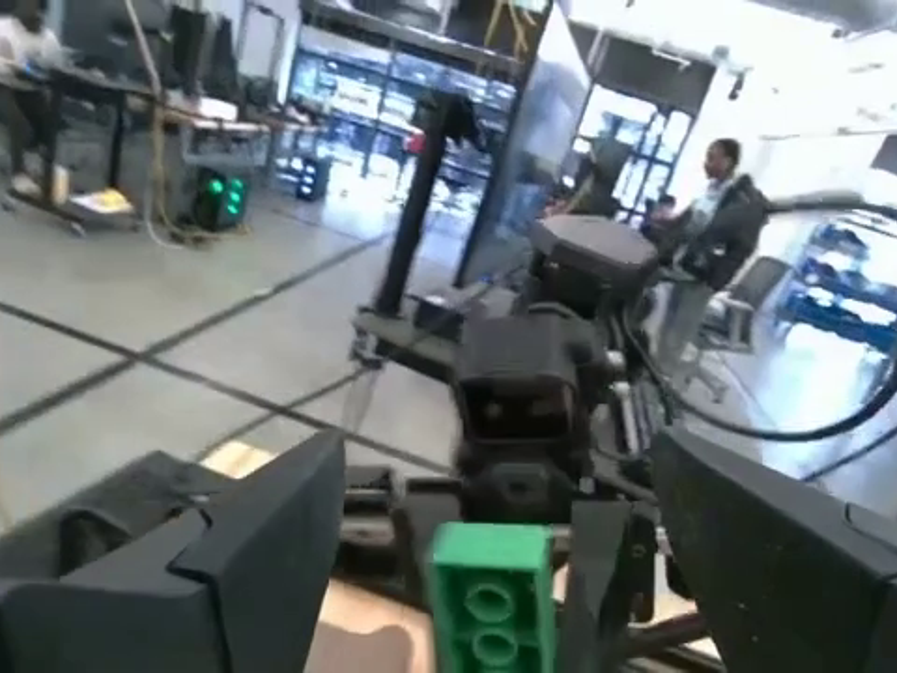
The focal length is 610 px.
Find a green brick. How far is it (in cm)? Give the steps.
Pixel: (490, 578)
Edges: (428, 598), (552, 598)
Size in the image = 552 - 428 = 124 px
Actual size ≈ 3.7 cm
Distance from the camera = focal length * actual size / size in the image = 610 * 3.7 / 124 = 18.2 cm
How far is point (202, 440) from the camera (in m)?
2.243
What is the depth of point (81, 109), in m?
3.778
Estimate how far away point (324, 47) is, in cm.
510.4
